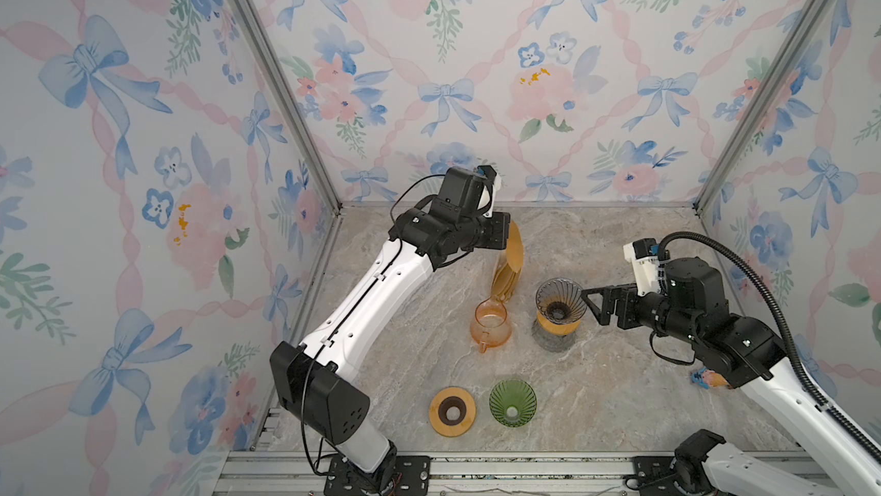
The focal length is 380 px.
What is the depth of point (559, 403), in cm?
85.4
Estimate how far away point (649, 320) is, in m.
0.604
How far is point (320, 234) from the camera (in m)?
1.205
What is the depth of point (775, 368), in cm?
46.7
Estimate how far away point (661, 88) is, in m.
0.994
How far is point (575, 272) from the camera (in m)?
1.088
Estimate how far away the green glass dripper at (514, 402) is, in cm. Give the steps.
Edge pixels: (490, 402), (538, 402)
True size: about 9.8 cm
Size in pixels = 538 - 490 = 48 px
Depth = focal length * true size / size in pixels = 380 * 9.8 / 48 = 77.6 cm
